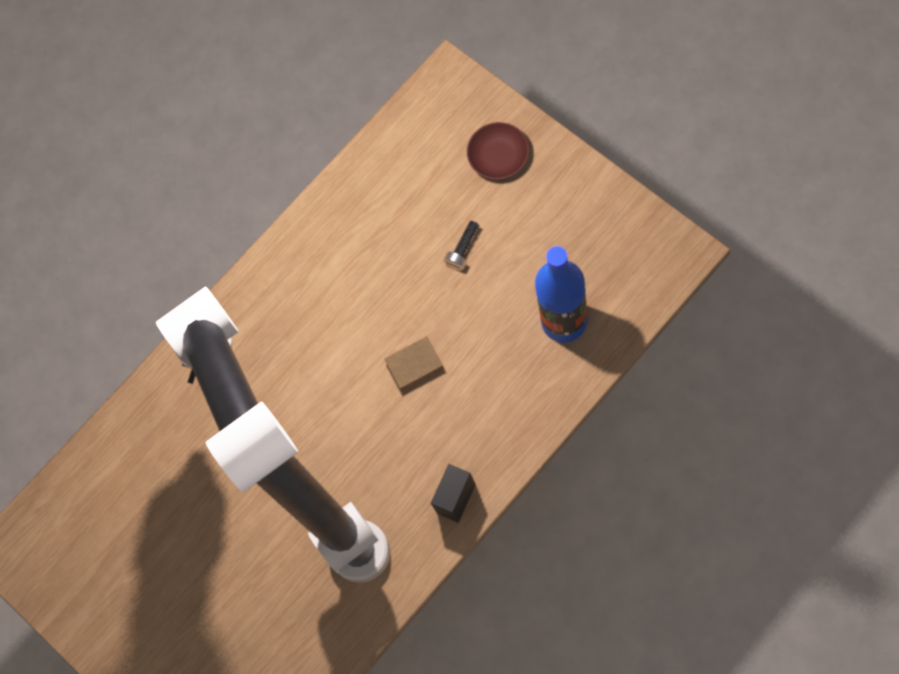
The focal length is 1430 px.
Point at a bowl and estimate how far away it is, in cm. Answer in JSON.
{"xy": [497, 150], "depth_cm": 245.3}
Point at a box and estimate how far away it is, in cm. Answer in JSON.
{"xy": [414, 363], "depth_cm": 233.5}
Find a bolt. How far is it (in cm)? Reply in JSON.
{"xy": [462, 247], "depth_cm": 238.1}
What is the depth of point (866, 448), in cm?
304.0
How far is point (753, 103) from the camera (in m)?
3.308
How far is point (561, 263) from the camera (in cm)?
206.3
